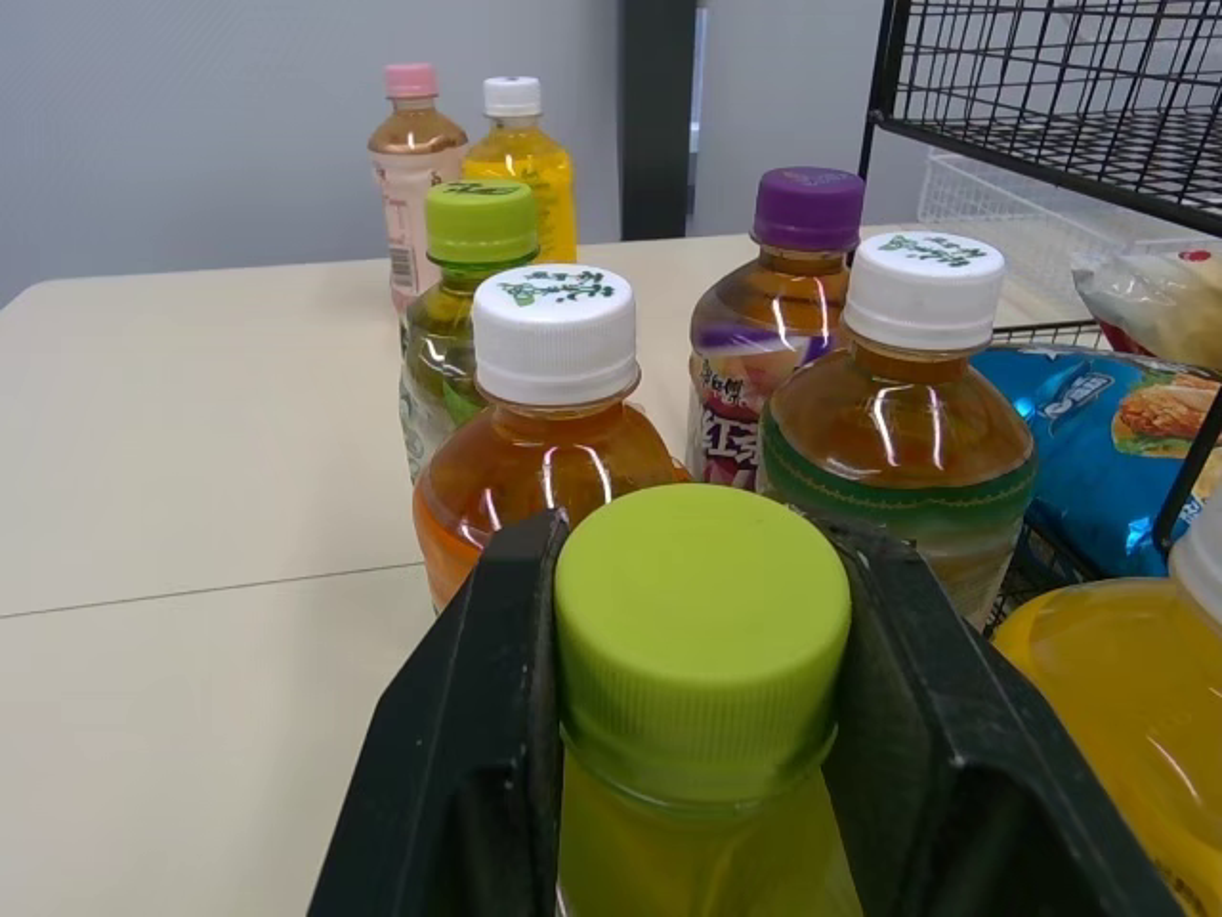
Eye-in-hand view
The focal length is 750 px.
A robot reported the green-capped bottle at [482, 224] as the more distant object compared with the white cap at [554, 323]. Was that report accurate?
yes
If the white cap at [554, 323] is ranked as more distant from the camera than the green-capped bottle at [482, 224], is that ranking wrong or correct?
wrong
